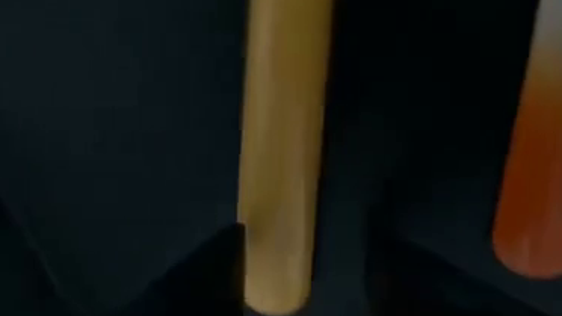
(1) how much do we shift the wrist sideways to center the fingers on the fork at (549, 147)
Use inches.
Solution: About 1.8 in right.
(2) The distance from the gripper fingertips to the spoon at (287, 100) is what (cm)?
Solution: That's about 3.5 cm.
